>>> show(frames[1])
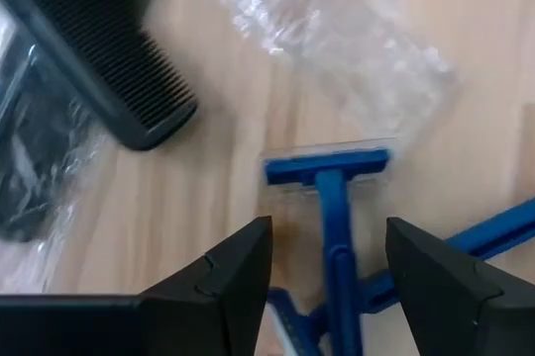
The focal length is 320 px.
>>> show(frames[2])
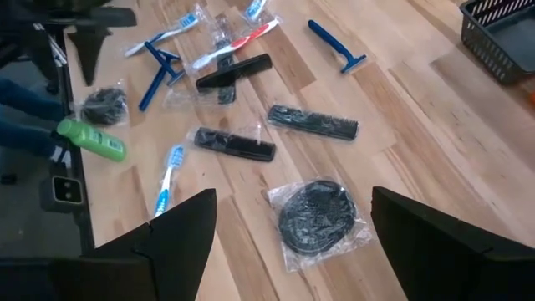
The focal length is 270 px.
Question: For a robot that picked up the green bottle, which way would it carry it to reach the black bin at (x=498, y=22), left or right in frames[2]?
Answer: right

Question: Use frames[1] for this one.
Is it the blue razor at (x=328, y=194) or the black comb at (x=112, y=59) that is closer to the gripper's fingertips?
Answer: blue razor

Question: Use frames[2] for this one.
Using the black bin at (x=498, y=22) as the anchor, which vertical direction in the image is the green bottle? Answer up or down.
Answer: down

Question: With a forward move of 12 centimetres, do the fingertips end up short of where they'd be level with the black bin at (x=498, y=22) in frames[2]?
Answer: Yes

